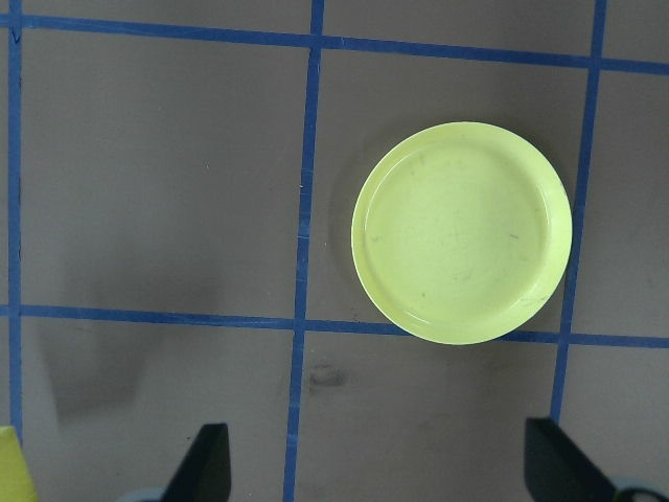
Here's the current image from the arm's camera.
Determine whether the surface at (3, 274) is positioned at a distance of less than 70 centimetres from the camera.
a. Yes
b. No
a. Yes
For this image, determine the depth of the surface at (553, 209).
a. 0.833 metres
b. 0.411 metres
b. 0.411 metres
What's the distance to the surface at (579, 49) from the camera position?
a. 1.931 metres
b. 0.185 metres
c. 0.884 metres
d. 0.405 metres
d. 0.405 metres
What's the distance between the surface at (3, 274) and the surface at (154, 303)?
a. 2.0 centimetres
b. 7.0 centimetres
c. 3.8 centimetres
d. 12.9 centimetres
d. 12.9 centimetres
